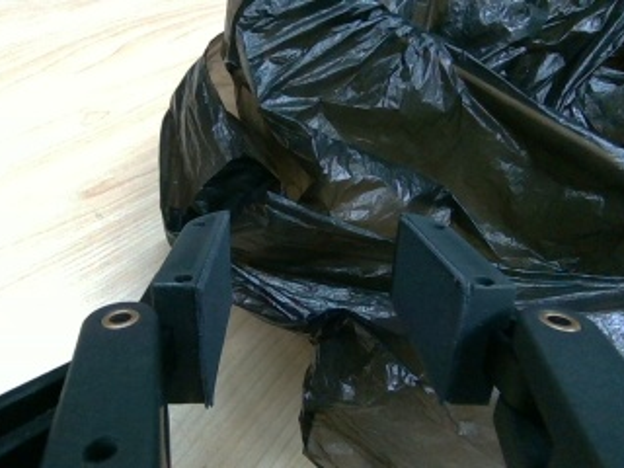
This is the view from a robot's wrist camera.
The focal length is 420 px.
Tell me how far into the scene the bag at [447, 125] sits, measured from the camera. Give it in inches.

5.7

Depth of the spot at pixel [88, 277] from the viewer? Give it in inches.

8.1

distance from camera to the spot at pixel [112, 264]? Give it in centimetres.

21.3

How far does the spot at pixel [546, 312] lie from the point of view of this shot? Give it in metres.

0.074

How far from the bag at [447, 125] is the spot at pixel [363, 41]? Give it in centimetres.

4.1

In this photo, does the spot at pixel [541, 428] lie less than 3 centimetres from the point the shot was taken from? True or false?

False.

